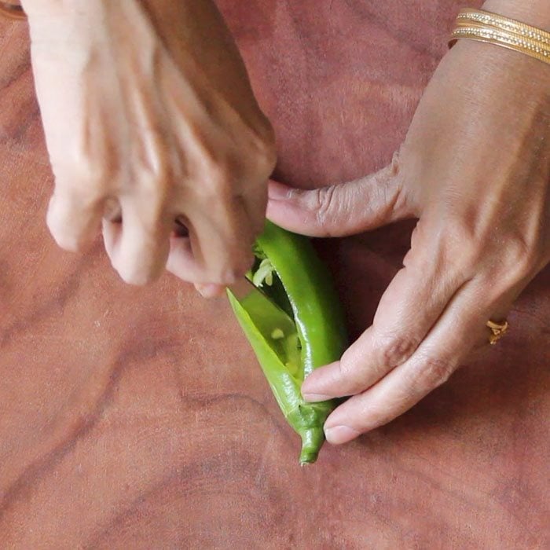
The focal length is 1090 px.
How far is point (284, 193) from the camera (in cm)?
45.0
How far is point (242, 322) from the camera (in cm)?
46.1
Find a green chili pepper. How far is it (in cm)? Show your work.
Location: (291, 328)
Edge pixels: (277, 226), (310, 462)
Size in the image = √((310 − 277)² + (462 − 226)²) = 238 px
True size ≈ 10.0 cm
Depth = focal length × true size / size in the image = 1090 × 10.0 / 238 = 45.8 cm
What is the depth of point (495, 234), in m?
0.405
